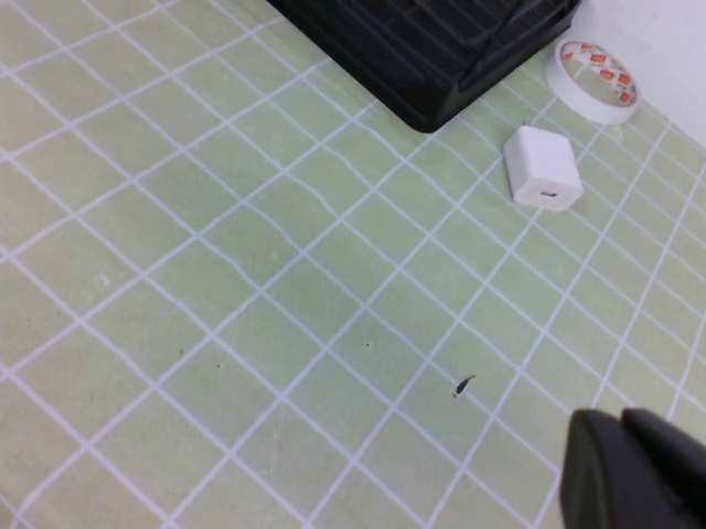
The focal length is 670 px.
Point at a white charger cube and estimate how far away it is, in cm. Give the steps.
Pixel: (545, 179)
Endpoints: (533, 127), (552, 209)
Size in the image = √((552 - 533)² + (209 - 127)²) = 84 px
Real size ≈ 6.3 cm
Depth = focal length × real size / size in the image = 670 × 6.3 / 84 = 50.2 cm
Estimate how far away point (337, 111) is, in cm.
46.8
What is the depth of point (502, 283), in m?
0.447
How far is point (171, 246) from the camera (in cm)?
36.4
